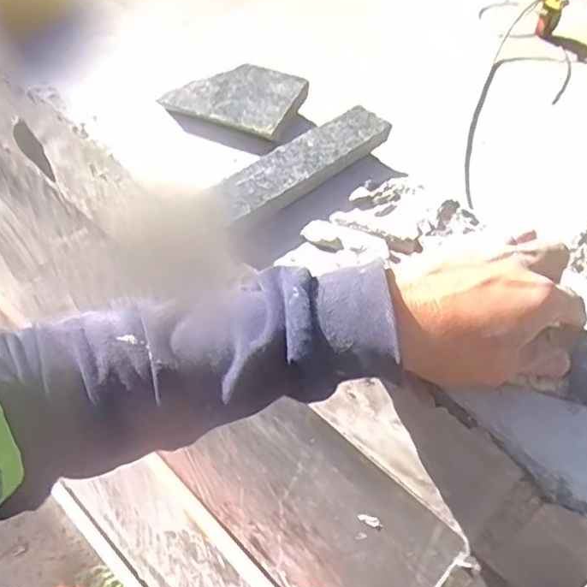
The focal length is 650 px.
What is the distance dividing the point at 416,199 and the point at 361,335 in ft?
0.660

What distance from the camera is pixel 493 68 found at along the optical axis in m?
2.610

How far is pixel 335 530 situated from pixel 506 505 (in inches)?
9.38

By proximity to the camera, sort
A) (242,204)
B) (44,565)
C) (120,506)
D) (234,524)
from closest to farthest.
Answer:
(242,204)
(234,524)
(120,506)
(44,565)

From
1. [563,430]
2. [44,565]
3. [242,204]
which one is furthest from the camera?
[44,565]

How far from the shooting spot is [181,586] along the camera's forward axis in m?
1.166

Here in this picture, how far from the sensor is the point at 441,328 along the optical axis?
0.319m

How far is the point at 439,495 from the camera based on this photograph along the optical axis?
0.425 metres

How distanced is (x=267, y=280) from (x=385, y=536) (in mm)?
283

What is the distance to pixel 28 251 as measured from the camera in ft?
2.748

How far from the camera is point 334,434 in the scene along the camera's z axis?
19.43 inches

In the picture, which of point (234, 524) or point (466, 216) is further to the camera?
point (234, 524)

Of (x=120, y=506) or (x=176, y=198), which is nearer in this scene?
(x=176, y=198)

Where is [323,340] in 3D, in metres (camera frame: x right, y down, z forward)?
(0.015, 0.023, 0.314)

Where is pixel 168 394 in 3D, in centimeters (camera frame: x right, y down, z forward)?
(-6.6, 5.4, 34.2)

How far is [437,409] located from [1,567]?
1.292m

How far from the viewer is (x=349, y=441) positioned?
47.3 cm

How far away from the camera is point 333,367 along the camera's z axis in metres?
0.324

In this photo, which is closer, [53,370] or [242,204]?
[53,370]

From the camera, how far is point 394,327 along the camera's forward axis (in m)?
0.312

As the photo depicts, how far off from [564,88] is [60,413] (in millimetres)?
2648

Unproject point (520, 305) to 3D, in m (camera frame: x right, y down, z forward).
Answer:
(0.114, 0.006, 0.323)

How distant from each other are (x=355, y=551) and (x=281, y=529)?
0.132 m
